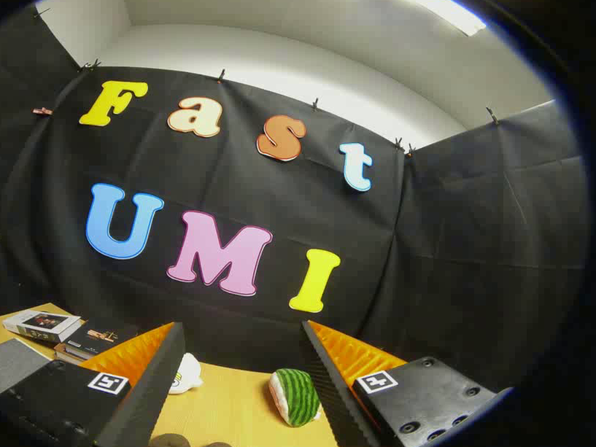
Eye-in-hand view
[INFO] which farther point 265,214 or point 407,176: point 407,176
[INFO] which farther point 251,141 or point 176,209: point 251,141
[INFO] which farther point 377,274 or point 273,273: point 377,274
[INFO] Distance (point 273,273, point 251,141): 0.634 m
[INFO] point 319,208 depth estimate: 1.008 m
